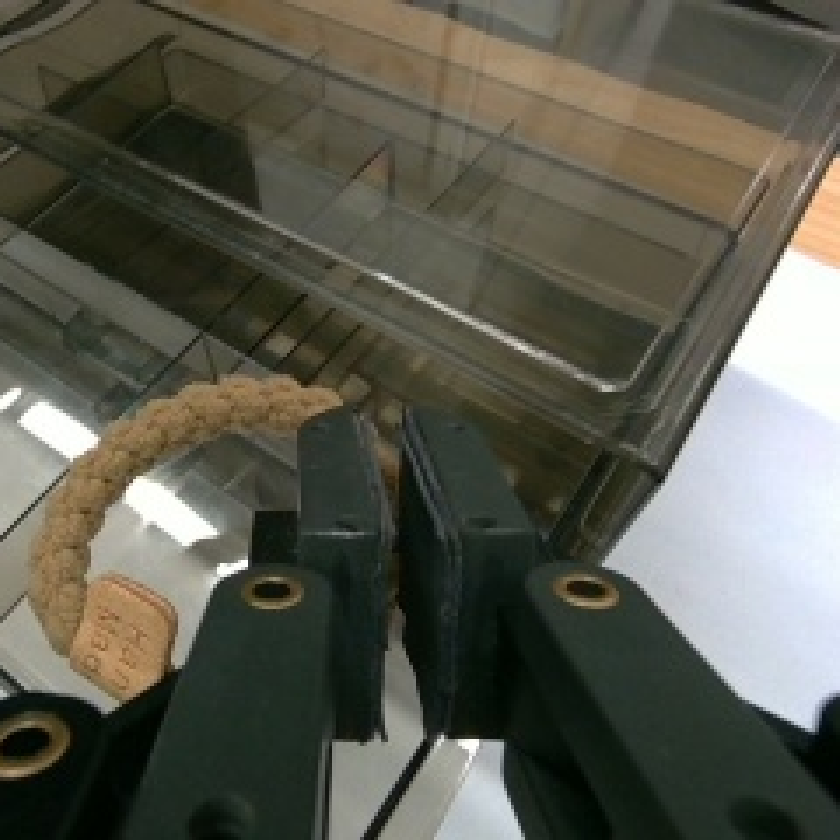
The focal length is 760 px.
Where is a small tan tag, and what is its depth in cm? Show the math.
Position in the image: (127, 631)
Edges: (81, 625), (168, 651)
Size in pixels = sqrt((168 - 81)^2 + (651 - 625)^2) = 91 px
Real size: about 1.1 cm
Depth = focal length * real size / size in pixels = 760 * 1.1 / 91 = 9.2 cm
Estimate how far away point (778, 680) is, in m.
0.192
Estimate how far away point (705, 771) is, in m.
0.050
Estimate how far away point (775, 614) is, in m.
0.202
